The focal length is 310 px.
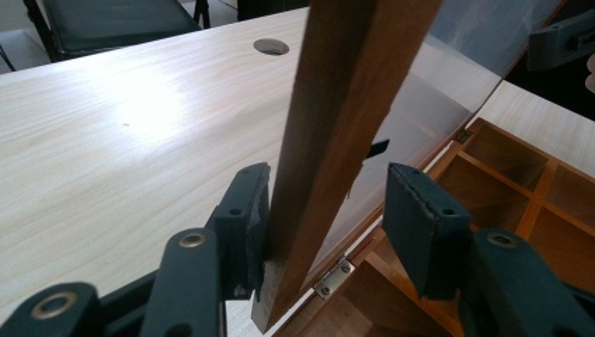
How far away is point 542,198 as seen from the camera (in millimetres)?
211

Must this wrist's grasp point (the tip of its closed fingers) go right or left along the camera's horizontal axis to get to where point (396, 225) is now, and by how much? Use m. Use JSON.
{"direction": "right", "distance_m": 0.019}

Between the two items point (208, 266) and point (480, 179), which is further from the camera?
point (480, 179)

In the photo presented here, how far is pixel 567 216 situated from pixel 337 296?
165 mm

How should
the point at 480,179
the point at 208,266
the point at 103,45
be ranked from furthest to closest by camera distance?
1. the point at 103,45
2. the point at 480,179
3. the point at 208,266

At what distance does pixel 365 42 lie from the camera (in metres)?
0.040

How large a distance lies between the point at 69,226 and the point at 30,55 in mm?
1445

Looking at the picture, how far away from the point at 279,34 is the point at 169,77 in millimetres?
194

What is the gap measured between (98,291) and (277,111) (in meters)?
0.217

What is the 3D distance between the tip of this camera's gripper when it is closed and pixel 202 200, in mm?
144

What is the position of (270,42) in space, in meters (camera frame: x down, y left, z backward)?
(-0.178, 0.039, -0.429)

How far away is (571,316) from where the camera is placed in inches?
1.84

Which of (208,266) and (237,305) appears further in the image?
(237,305)

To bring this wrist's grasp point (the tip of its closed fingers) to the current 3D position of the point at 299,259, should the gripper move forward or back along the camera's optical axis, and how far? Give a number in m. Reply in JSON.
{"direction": "back", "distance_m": 0.033}

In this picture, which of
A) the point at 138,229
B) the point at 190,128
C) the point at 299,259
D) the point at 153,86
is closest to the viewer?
the point at 299,259

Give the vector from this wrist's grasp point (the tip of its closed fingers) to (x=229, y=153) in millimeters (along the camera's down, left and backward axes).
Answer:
(-21, 70, -155)

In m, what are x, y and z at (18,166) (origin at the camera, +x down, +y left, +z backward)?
(-0.002, 0.209, -0.226)

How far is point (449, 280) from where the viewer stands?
72 millimetres

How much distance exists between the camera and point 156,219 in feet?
0.702

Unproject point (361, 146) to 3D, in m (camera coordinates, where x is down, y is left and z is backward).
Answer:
(-0.004, -0.013, -0.061)

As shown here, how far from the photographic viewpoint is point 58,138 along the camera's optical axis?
250 mm

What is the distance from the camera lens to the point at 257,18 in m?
0.479

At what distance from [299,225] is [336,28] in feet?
0.135

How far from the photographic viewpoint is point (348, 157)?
0.060 meters

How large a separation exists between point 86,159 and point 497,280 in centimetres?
27.7

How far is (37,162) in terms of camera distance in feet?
0.758
